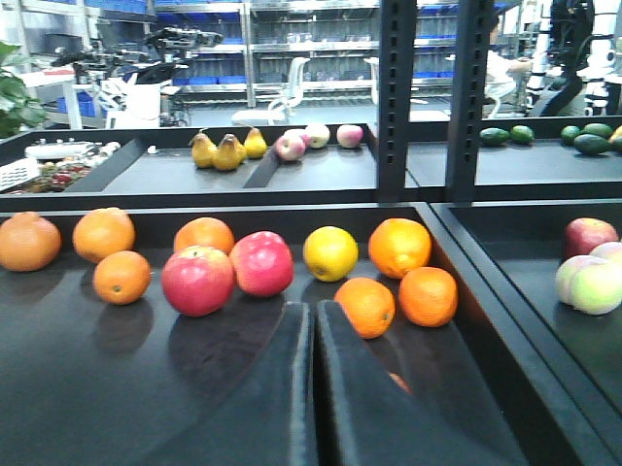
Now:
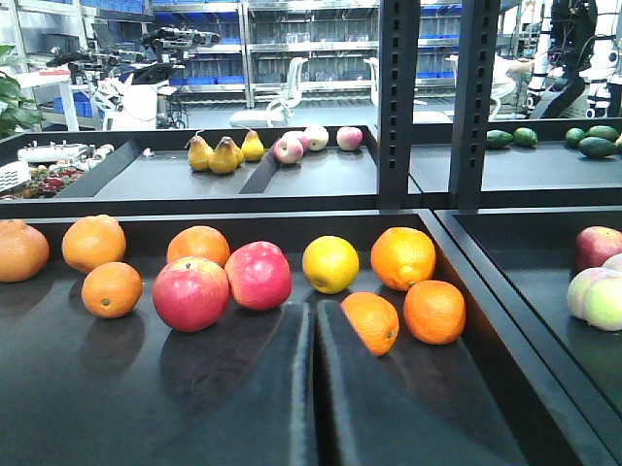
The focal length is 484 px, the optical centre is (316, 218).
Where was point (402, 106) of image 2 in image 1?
[400, 103]
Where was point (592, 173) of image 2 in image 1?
[585, 168]
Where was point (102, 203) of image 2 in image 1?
[110, 197]
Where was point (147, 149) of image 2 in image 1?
[151, 147]
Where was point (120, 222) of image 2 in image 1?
[128, 215]
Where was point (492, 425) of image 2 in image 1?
[480, 399]
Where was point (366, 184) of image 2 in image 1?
[366, 180]
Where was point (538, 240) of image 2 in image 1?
[531, 232]
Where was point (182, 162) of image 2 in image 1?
[186, 159]
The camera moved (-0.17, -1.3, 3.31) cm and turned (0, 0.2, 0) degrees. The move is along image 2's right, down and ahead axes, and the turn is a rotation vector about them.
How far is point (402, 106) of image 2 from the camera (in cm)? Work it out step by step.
Same point in image 1: (400, 103)
Lens distortion: small
Without the rotation = (400, 103) rotated by (0, -0.2, 0) degrees = (398, 103)
Parallax in x = 398 - 402 = -4 px, too small to triangulate
Depth by eye ≈ 80.3 cm
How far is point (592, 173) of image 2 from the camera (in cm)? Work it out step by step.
Same point in image 1: (585, 168)
Lens distortion: small
Without the rotation = (585, 168) rotated by (0, -0.2, 0) degrees = (583, 168)
Parallax in x = 583 - 592 = -9 px, too small to triangulate
Depth by eye ≈ 128.1 cm
